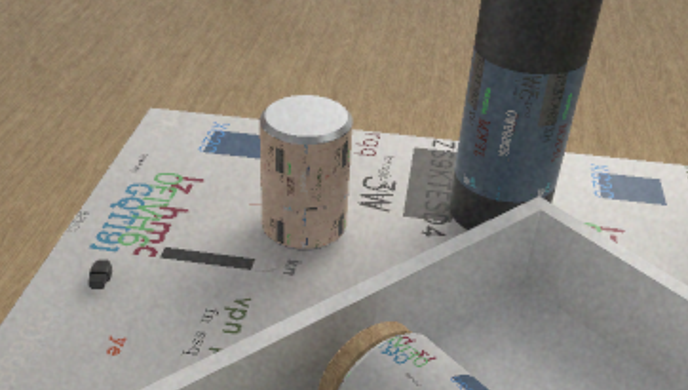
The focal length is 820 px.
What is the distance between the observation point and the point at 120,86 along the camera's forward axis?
2405mm

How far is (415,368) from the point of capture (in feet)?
1.53

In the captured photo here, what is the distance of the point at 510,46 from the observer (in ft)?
2.05

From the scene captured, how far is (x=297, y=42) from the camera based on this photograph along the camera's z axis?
269.8cm

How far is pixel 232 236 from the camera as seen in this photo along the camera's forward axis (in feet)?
2.30

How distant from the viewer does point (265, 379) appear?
0.51 m

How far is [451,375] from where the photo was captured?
0.47 meters
